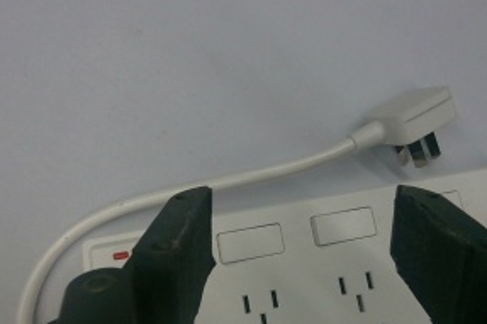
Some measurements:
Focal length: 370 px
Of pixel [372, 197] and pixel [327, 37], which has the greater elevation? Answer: Pixel [372, 197]
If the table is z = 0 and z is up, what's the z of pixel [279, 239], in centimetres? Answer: ~2.5 cm
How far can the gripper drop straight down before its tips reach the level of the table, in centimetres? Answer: ~8.4 cm
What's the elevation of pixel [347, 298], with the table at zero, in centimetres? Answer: ~2.4 cm
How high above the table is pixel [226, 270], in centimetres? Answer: ~2.5 cm
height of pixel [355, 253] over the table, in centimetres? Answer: ~2.5 cm
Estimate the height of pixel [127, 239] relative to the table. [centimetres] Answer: ~2.6 cm
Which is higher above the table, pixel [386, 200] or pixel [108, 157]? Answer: Pixel [386, 200]
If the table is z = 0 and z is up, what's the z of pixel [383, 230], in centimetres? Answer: ~2.5 cm
